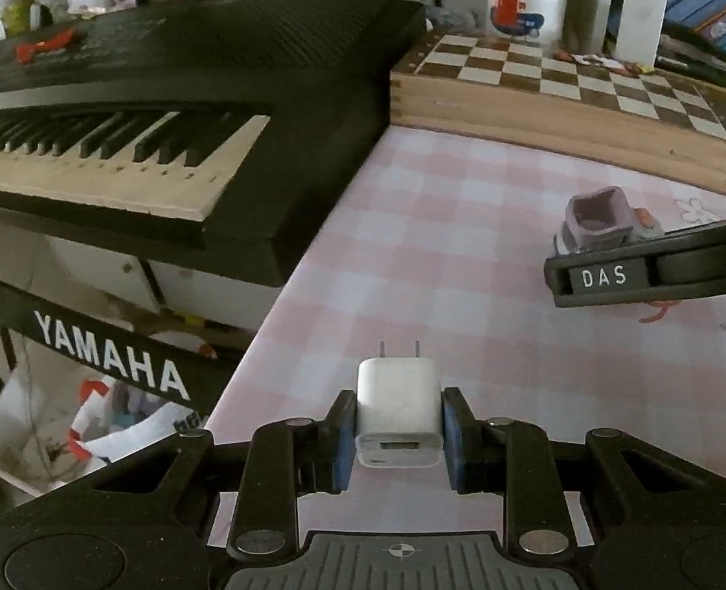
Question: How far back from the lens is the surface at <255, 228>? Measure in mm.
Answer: 271 millimeters

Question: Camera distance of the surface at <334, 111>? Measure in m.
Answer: 0.320 meters

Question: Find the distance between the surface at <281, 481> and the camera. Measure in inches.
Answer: 3.1 inches

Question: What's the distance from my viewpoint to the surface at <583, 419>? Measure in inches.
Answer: 7.3 inches

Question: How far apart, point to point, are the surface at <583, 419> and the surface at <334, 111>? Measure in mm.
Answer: 252 millimeters

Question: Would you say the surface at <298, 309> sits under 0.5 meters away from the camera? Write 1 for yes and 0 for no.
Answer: 1

